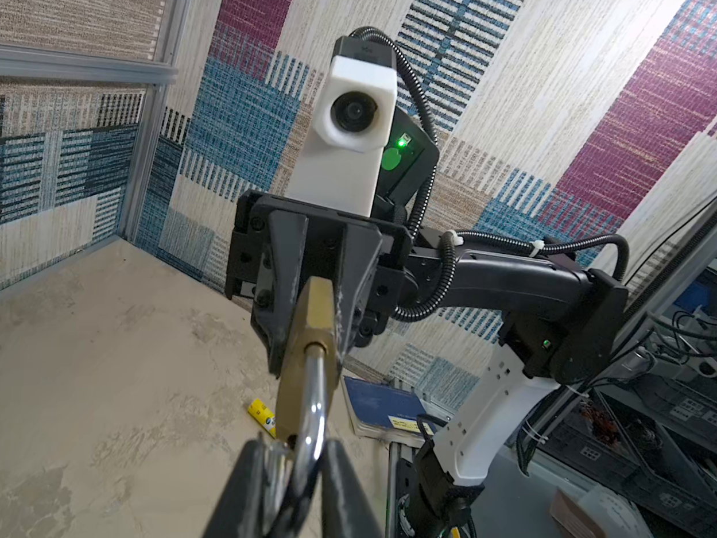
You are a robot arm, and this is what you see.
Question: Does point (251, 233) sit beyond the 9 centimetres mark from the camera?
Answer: yes

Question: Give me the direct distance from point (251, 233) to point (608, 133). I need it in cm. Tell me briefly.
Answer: 70.7 centimetres or so.

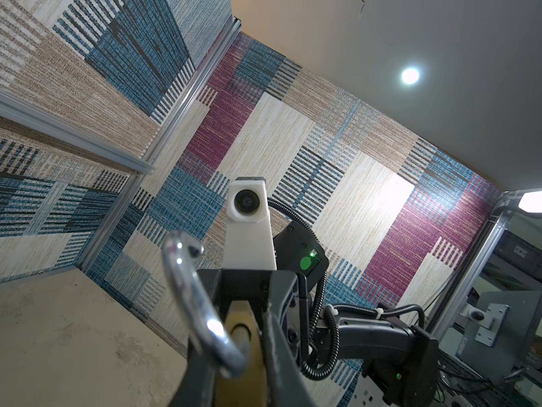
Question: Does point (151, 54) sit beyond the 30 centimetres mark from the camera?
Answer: yes

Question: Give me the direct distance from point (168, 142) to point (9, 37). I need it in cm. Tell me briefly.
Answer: 47.3 centimetres or so.

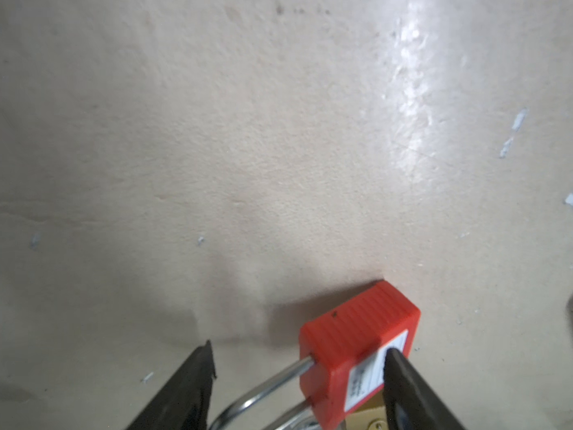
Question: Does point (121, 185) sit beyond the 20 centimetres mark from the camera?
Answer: no

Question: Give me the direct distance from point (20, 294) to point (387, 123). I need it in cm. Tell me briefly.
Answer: 14.2 centimetres or so.

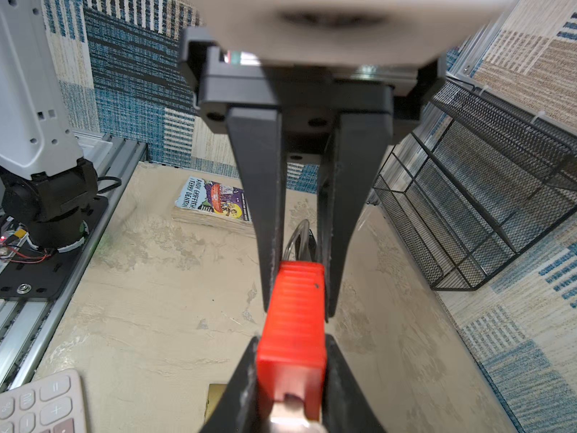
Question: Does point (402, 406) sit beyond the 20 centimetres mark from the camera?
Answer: yes

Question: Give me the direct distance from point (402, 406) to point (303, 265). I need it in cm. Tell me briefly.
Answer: 42.2 centimetres or so.

